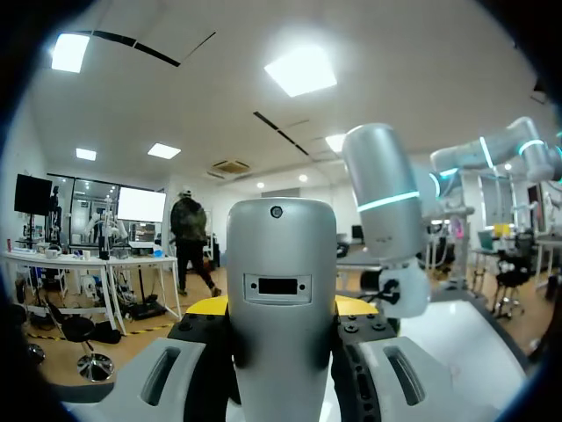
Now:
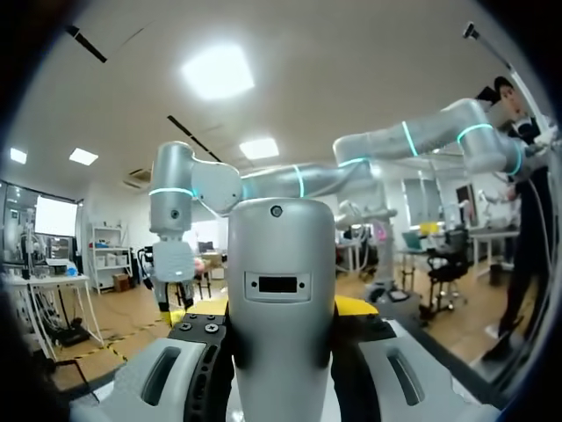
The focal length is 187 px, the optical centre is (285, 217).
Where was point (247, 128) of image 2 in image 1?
[332, 122]
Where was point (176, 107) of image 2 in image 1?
[260, 104]
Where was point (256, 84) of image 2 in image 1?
[339, 81]
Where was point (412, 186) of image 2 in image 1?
[488, 183]
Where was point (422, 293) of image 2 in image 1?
[489, 296]
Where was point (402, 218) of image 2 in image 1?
[478, 216]
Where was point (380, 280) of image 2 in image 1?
[454, 279]
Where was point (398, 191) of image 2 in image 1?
[475, 187]
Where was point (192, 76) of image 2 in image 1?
[275, 74]
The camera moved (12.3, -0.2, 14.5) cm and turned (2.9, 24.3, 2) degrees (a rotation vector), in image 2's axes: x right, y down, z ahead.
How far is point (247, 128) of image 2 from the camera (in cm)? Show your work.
In image 1: (332, 122)
Lens distortion: too large to triangulate
Depth by eye ≈ 254.0 cm
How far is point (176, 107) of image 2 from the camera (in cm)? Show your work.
In image 1: (260, 104)
Lens distortion: too large to triangulate
Depth by eye ≈ 171.1 cm
